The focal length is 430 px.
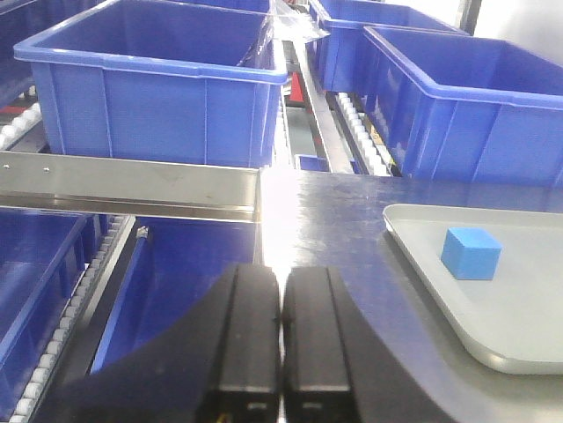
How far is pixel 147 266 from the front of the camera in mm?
1121

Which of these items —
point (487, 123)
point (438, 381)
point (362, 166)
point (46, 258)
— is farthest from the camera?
point (46, 258)

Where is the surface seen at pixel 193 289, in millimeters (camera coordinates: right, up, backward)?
(-222, -264, -1196)

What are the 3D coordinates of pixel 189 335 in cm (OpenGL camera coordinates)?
(-1.6, -2.7, -8.4)

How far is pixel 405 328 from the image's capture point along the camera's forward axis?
13.20 inches

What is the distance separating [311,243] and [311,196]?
0.115 meters

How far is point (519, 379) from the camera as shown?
30.1 cm

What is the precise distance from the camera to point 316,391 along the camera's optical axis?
0.234ft

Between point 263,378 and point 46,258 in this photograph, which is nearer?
point 263,378

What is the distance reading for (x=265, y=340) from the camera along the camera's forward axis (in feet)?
0.281

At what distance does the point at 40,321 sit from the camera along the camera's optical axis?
3.116ft

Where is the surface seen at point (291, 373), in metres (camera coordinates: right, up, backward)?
(0.003, -0.031, -0.076)

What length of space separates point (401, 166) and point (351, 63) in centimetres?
39.4

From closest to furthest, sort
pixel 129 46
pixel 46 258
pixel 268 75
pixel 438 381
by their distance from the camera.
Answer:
pixel 438 381
pixel 268 75
pixel 129 46
pixel 46 258

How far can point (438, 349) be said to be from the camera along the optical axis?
31.9 centimetres

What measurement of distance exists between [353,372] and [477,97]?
594mm

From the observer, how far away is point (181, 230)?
45.69 inches

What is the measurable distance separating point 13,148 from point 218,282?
68.3 cm

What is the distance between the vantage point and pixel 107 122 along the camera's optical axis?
59.3 cm

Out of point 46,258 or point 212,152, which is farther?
point 46,258

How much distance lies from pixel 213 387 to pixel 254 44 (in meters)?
0.920

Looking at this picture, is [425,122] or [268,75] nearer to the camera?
[268,75]

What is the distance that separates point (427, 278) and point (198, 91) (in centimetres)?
36.8
